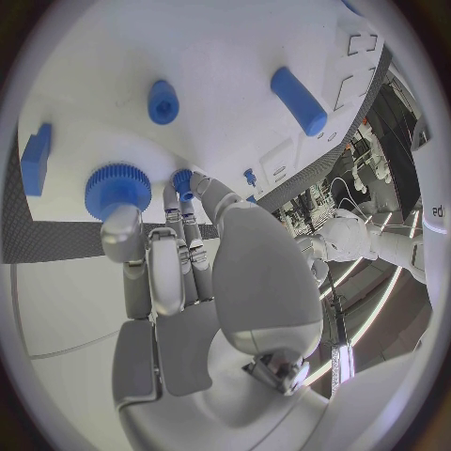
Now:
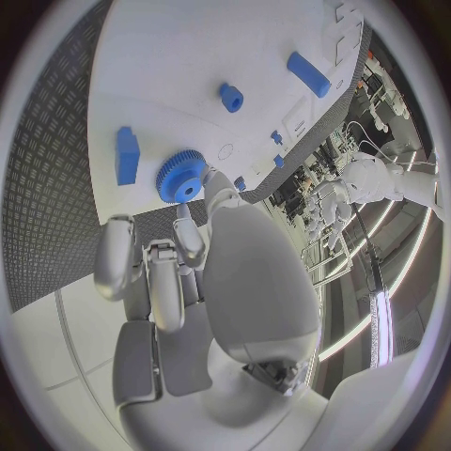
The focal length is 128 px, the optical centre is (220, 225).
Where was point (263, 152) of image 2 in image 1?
[232, 190]
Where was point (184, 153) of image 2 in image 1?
[119, 167]
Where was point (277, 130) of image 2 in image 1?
[252, 168]
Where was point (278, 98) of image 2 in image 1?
[257, 129]
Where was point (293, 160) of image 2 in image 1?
[268, 204]
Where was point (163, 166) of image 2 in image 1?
[91, 177]
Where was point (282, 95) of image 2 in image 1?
[262, 127]
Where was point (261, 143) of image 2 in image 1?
[231, 178]
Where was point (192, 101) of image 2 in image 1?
[124, 102]
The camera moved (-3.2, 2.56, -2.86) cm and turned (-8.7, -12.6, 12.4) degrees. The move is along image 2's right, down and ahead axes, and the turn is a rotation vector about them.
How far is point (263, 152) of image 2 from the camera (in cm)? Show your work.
Match in image 1: (232, 190)
Lens distortion: too large to triangulate
Depth ≈ 22.1 cm
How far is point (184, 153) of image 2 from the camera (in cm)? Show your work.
Match in image 1: (119, 167)
Lens distortion: too large to triangulate
Depth ≈ 11.4 cm
